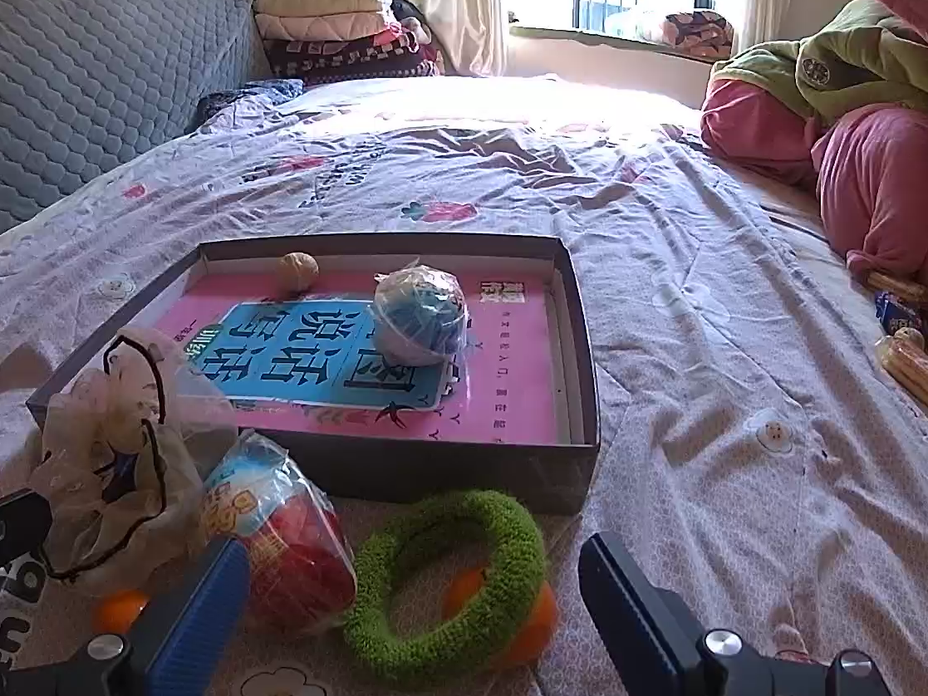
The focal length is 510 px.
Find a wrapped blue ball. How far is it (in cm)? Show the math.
Position in the image: (420, 319)
Edges: (376, 321), (467, 309)
Size in the image = sqrt((467 - 376)**2 + (321 - 309)**2) = 92 px
Real size ~ 4.7 cm
Depth = focal length * real size / size in the image = 510 * 4.7 / 92 = 26.1 cm
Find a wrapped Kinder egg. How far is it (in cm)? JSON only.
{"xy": [281, 536], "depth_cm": 15.0}
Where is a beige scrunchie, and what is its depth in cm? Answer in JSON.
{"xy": [116, 463], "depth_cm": 18.6}
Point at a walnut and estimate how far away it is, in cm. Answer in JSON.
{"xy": [297, 272], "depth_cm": 35.6}
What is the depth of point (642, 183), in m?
0.551
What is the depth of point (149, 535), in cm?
16.2
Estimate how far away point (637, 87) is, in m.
2.242
